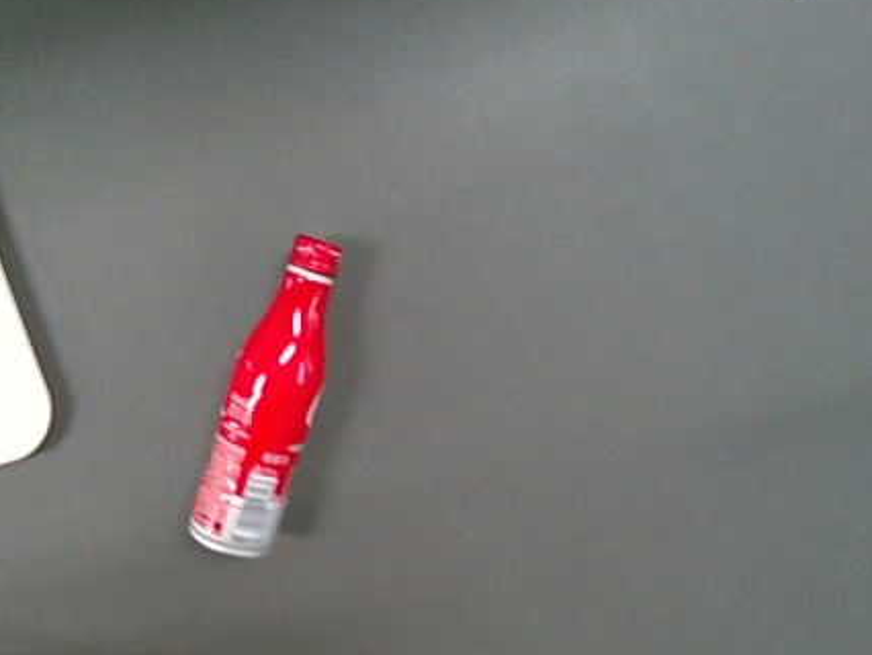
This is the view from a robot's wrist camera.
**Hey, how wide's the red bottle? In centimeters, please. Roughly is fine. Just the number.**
5

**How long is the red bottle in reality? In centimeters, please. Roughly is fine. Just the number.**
19

